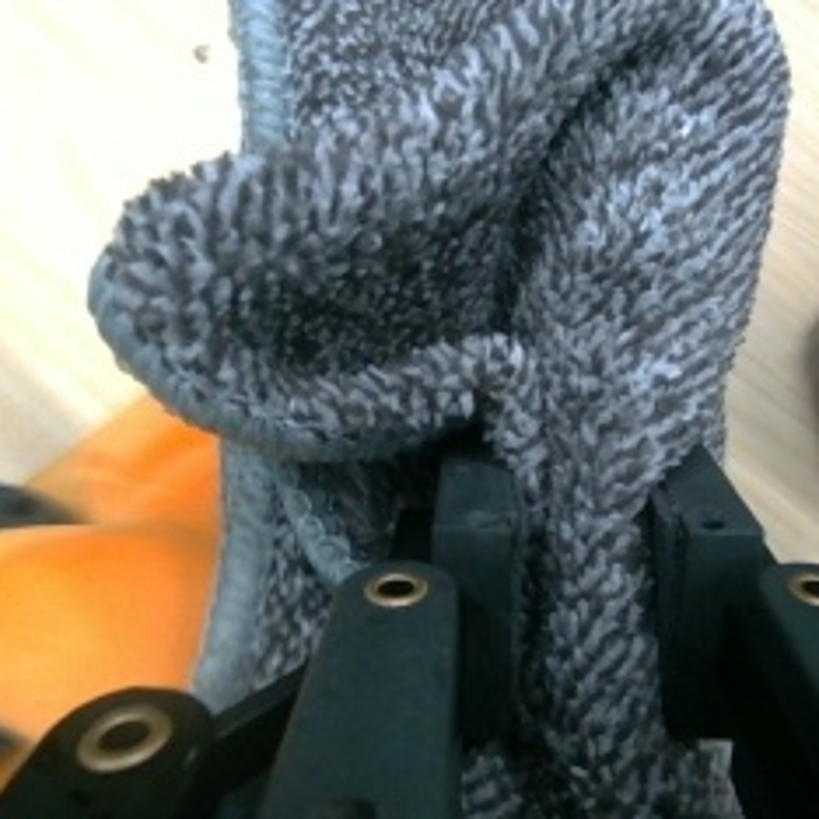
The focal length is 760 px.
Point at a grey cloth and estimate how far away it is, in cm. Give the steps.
Position in the image: (491, 246)
Endpoints: (153, 391), (722, 426)
Size in the image = √((722 - 153)² + (426 - 391)²) = 570 px
Actual size ≈ 6.3 cm
Depth = focal length · actual size / size in the image = 760 · 6.3 / 570 = 8.4 cm
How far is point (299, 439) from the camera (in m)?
0.081
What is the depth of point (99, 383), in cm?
22.6
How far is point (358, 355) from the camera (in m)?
0.086
